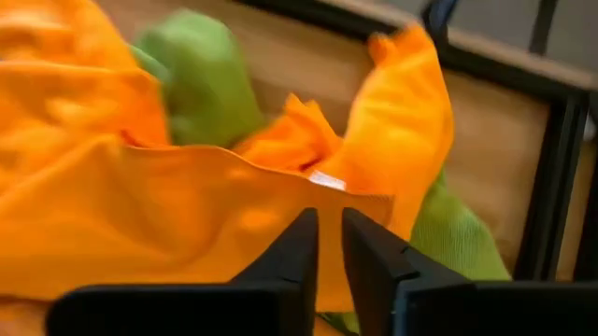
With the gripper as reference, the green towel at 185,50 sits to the left.
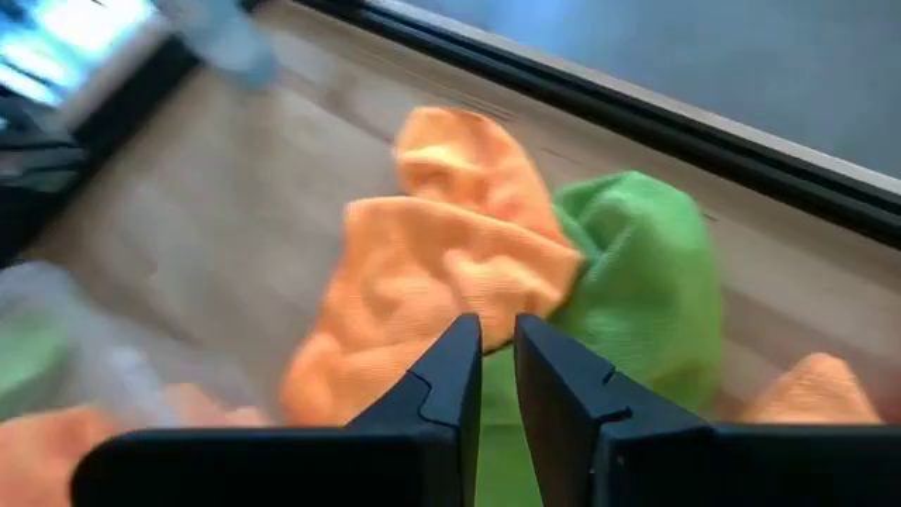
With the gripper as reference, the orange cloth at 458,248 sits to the left.
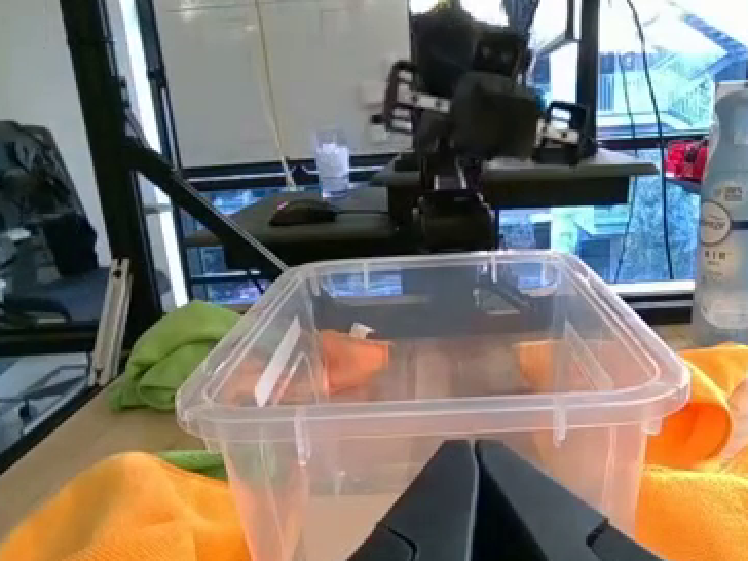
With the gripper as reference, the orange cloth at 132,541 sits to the left.
